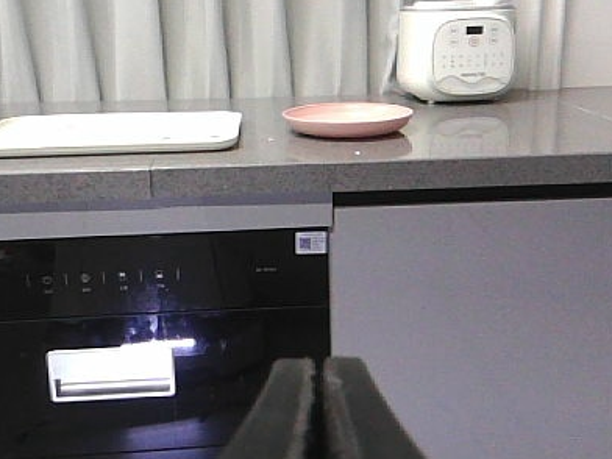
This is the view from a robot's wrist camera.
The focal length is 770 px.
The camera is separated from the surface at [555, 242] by 103.0 cm.
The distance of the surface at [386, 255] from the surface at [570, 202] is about 25.1 cm.
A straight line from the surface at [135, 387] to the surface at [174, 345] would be 8.0 cm long.
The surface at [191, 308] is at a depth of 102.5 cm.
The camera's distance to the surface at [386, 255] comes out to 101.8 cm.
